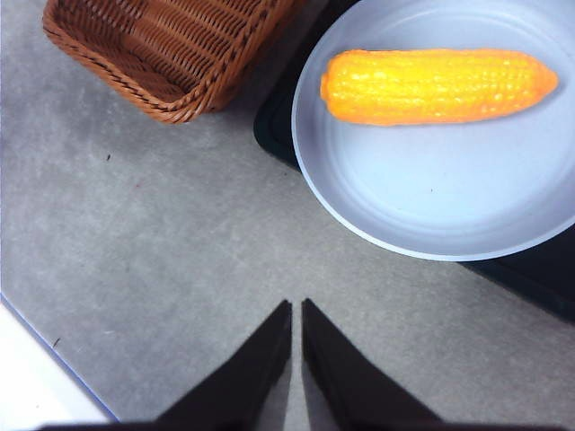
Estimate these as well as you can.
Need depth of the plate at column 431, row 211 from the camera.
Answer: 267 millimetres.
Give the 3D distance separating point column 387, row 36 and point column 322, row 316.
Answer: 258 millimetres.
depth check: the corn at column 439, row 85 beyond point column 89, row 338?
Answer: No.
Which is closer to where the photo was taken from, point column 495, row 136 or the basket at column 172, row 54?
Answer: Point column 495, row 136.
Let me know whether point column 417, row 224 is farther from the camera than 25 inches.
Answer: No.
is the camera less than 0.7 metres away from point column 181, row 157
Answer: Yes.
